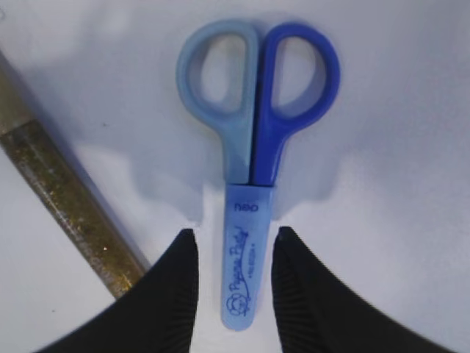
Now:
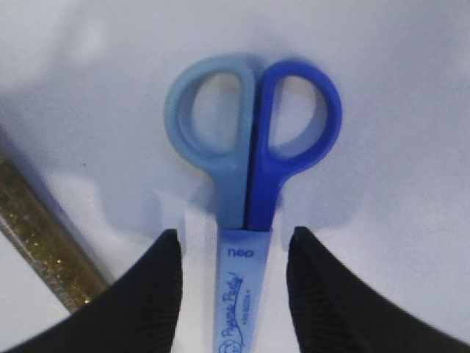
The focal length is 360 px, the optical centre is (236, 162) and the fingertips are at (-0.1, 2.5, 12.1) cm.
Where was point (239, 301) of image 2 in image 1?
[244, 254]
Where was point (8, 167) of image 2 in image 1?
[34, 124]
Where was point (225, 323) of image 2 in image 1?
[232, 276]
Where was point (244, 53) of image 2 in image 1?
[249, 16]
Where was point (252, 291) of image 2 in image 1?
[257, 245]
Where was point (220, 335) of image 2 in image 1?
[228, 289]
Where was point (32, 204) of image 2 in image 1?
[56, 160]
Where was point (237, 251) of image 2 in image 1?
[243, 205]
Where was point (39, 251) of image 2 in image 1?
[62, 203]
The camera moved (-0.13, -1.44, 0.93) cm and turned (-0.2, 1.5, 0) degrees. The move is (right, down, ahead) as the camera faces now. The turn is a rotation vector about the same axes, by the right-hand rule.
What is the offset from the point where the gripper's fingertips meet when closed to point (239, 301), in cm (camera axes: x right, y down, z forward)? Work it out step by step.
In image 1: (244, 254)
Lens distortion: small
Without the rotation = (244, 254) rotated by (0.2, -1.5, 0) degrees = (235, 253)
Parallax in y = 253 - 301 = -48 px
Pixels from centre = 253 - 162 = 91 px
Depth = (focal length × move down - pixels from centre × move ahead) / parallax = (360 × (-1.44) - 91 × 0.93) / (-48) = (-518.4 - 84.63) / (-48) = -603.03 / (-48) = 12.6 cm
Right of the camera = (x - centre x) × depth / focal length = (239 - 236) × 12.6 / 360 = 0.1 cm
Down from the camera = (y - centre y) × depth / focal length = (301 - 162) × 12.6 / 360 = 4.9 cm
Offset = (right, down, depth) - fingertips = (0.1, 4.9, 12.6) - (-0.1, 2.5, 12.1) = (0.2, 2.4, 0.5) cm
Is that point where the fingertips would close? no
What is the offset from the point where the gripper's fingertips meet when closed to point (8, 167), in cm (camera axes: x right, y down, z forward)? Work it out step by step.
In image 1: (34, 124)
Lens distortion: small
Without the rotation = (34, 124) rotated by (0.2, -1.5, 0) degrees = (21, 122)
Parallax in y = 122 - 167 = -45 px
Pixels from centre = 122 - 162 = -40 px
Depth = (focal length × move down - pixels from centre × move ahead) / parallax = (360 × (-1.44) - (-40) × 0.93) / (-45) = (-518.4 - (-37.2)) / (-45) = -481.2 / (-45) = 10.7 cm
Right of the camera = (x - centre x) × depth / focal length = (8 - 236) × 10.7 / 360 = -6.8 cm
Down from the camera = (y - centre y) × depth / focal length = (167 - 162) × 10.7 / 360 = 0.1 cm
Offset = (right, down, depth) - fingertips = (-6.8, 0.1, 10.7) - (-0.1, 2.5, 12.1) = (-6.7, -2.4, -1.4) cm
Is that point where the fingertips would close? no
